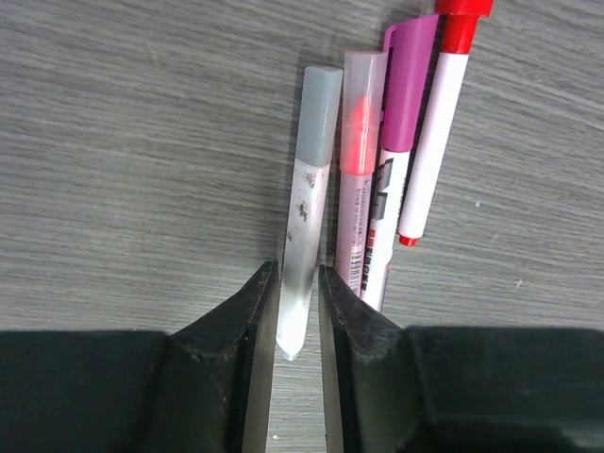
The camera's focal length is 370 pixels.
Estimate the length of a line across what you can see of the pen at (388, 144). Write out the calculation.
Real size ~ 9.6 cm
Endpoints: (361, 284), (413, 19)
Size in the image = sqrt((413 - 361)**2 + (284 - 19)**2) = 270 px
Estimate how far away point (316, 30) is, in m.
0.114
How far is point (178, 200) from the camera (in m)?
0.134
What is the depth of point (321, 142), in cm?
12.1
